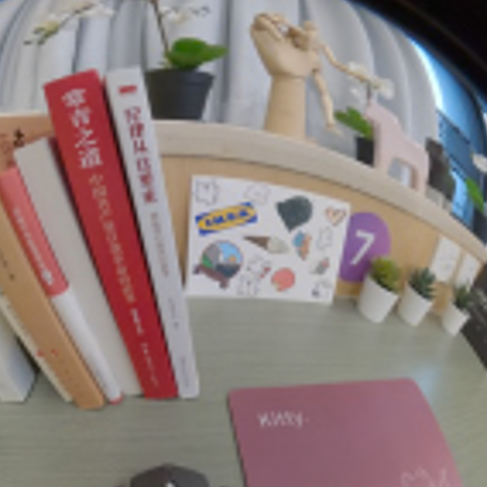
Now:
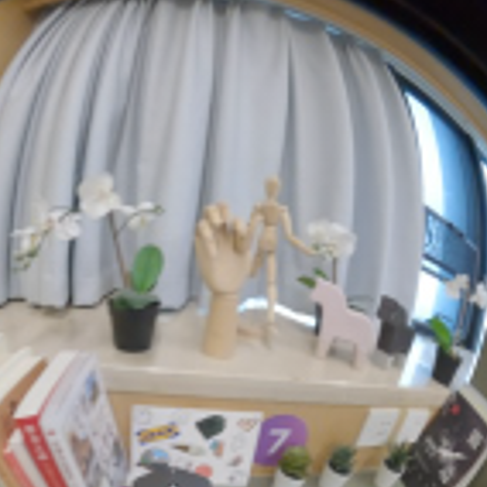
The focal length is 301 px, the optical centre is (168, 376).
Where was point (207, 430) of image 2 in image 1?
[290, 218]
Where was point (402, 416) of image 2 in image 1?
[461, 258]
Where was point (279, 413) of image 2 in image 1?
[366, 210]
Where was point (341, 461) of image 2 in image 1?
[420, 286]
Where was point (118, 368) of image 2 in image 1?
[173, 124]
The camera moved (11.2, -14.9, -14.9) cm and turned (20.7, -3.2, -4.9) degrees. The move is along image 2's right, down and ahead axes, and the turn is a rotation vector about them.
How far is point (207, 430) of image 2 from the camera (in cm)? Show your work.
Same point in image 1: (290, 218)
Lens distortion: too large to triangulate
Depth by eye ≈ 48.6 cm
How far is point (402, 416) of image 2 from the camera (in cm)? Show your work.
Same point in image 1: (461, 258)
Lens distortion: too large to triangulate
Depth by eye ≈ 47.6 cm
